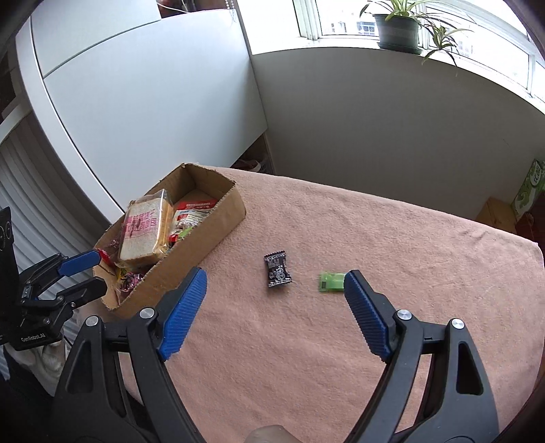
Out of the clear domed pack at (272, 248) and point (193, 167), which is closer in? not in the image
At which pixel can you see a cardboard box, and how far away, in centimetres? (224, 218), 29 cm
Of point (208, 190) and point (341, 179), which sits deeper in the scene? point (341, 179)
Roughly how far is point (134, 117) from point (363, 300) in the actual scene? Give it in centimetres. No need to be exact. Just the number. 49
